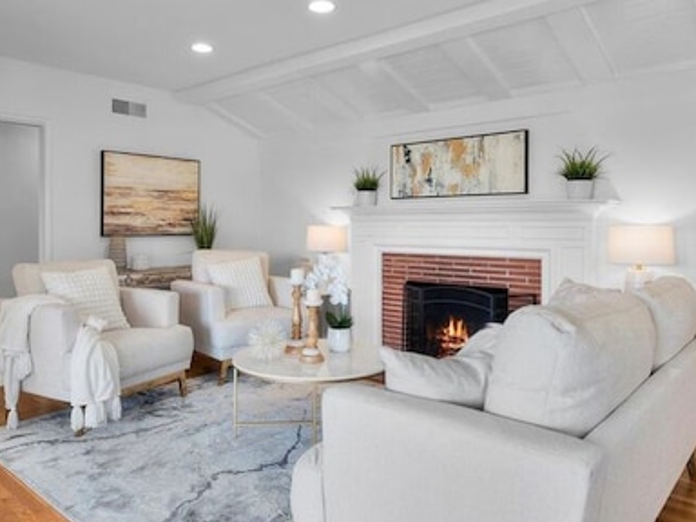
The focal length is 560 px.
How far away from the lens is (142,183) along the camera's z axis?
4983mm

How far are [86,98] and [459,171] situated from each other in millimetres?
3169

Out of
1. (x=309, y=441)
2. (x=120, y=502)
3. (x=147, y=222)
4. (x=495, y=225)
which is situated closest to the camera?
(x=120, y=502)

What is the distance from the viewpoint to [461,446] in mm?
1350

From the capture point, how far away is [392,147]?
490 cm

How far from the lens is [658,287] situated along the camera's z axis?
89.6 inches

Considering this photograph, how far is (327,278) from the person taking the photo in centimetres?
311

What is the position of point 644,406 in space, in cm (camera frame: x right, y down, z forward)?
(80, 39, 157)

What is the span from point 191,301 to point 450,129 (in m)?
2.48

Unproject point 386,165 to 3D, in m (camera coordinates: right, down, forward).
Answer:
(0.34, -0.86, 4.98)

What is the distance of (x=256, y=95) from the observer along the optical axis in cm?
514

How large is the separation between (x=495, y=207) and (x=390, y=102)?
1302mm

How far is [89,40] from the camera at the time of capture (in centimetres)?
377

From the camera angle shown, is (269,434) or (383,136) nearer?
(269,434)

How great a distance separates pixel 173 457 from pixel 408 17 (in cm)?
282

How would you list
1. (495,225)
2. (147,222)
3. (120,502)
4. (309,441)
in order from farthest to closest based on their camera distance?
(147,222) > (495,225) > (309,441) > (120,502)

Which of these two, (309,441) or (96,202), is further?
(96,202)

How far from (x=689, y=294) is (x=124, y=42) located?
3714 millimetres

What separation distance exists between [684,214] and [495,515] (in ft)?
9.69

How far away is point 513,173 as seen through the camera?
4.23 meters

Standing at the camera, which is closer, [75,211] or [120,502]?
[120,502]

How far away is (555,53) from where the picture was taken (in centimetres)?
363

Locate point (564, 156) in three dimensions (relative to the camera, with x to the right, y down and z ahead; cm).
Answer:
(152, -74, 396)
